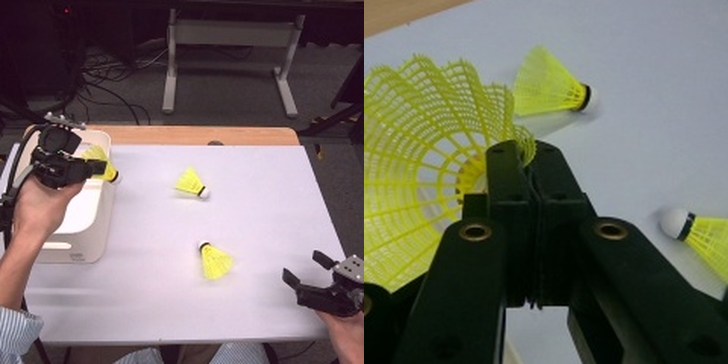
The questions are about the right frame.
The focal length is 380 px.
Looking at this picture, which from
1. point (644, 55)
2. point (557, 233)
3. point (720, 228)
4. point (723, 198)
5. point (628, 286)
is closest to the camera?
point (628, 286)

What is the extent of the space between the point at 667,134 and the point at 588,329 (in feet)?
1.182

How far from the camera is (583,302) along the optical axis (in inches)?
3.24

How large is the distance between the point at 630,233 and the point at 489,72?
1.103 ft

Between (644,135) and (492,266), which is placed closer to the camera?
(492,266)

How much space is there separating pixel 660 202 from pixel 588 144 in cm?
8.6

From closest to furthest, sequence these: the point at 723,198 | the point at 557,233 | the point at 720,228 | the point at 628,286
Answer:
the point at 628,286 < the point at 557,233 < the point at 720,228 < the point at 723,198

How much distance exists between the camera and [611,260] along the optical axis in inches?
2.81

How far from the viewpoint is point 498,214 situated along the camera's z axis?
0.281ft

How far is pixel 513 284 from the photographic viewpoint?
8.8cm

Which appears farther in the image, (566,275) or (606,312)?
(566,275)

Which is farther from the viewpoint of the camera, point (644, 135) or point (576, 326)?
point (644, 135)

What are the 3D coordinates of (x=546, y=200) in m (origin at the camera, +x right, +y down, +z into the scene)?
(0.000, 0.004, 0.088)

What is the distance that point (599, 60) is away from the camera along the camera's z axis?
0.430 meters

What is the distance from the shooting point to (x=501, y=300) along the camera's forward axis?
2.41 inches

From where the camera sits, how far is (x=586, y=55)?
0.429m

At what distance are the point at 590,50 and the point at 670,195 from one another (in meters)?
0.182

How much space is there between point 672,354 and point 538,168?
65mm

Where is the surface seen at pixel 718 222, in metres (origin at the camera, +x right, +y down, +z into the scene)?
(0.143, 0.035, 0.340)

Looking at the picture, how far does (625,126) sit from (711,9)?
0.239 metres

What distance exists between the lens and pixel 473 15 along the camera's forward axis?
411mm

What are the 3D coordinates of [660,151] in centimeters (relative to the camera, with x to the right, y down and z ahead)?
(11.3, -3.0, 39.9)

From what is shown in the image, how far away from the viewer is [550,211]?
0.087m
